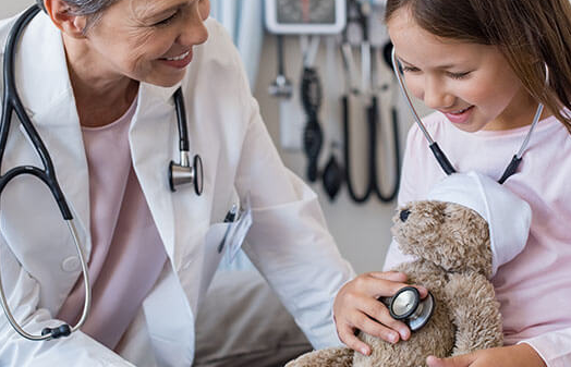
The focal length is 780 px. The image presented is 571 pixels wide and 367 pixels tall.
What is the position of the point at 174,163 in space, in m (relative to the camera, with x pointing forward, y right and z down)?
(1.29, -0.18, -0.03)

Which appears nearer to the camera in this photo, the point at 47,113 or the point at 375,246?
the point at 47,113

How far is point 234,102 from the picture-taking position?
1.39m

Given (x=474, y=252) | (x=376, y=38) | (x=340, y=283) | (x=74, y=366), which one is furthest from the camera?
(x=376, y=38)

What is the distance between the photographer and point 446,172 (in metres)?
1.10

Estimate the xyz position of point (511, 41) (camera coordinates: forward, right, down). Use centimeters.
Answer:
(97, 28, -18)

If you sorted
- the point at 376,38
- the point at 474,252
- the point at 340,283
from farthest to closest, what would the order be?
1. the point at 376,38
2. the point at 340,283
3. the point at 474,252

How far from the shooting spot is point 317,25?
2.23m

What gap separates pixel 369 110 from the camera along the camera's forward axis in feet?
7.59

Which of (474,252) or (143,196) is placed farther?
(143,196)

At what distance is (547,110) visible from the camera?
1.06m

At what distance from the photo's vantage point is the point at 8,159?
1173 millimetres

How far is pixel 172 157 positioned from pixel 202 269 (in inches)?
8.6

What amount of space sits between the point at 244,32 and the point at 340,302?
120 cm

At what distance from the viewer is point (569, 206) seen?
1028 mm

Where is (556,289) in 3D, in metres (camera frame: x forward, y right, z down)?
(1.04, 0.36, 0.14)

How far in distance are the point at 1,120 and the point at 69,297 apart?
340 millimetres

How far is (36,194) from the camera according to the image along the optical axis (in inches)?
47.6

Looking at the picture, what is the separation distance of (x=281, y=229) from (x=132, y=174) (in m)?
0.29

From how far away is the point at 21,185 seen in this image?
1189 millimetres

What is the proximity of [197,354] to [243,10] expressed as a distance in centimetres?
95

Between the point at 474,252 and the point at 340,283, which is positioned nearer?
the point at 474,252

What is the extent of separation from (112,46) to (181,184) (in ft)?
0.88
